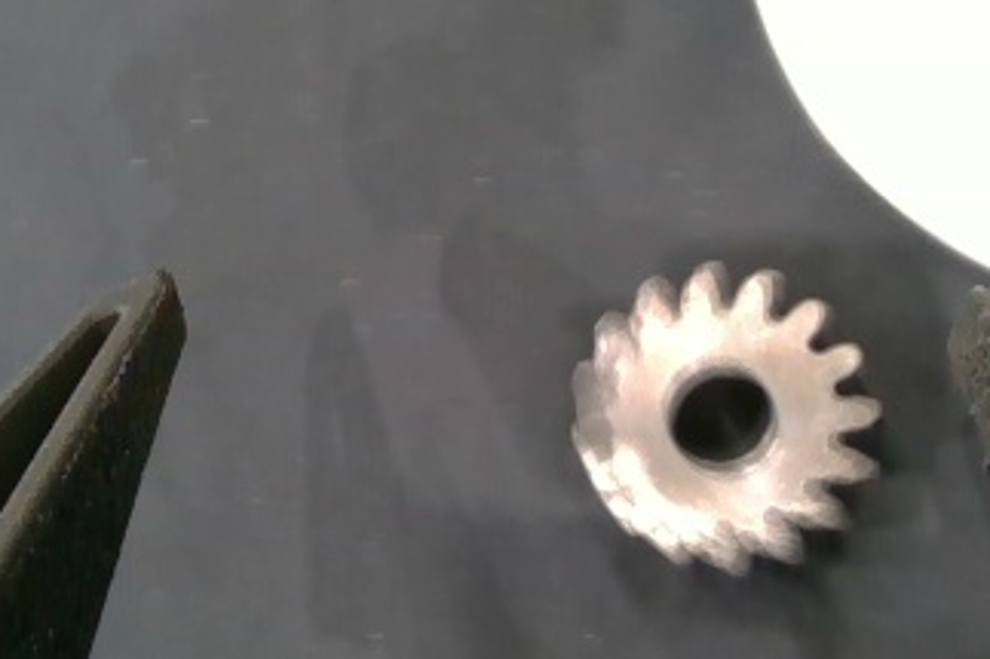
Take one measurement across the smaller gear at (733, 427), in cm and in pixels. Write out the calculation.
True size: about 4.5 cm
Edges: (636, 306), (812, 526)
Apparent size = sqrt((812 - 636)^2 + (526 - 306)^2) = 282 px
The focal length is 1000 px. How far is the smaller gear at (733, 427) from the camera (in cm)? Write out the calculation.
Depth = focal length * true size / apparent size = 1000 * 4.5 / 282 = 16.0 cm
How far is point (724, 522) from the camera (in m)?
0.158
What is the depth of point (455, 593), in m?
0.177
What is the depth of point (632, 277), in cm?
16.9
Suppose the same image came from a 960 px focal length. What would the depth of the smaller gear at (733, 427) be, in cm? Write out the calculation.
Depth = focal length * true size / apparent size = 960 * 4.5 / 282 = 15.3 cm
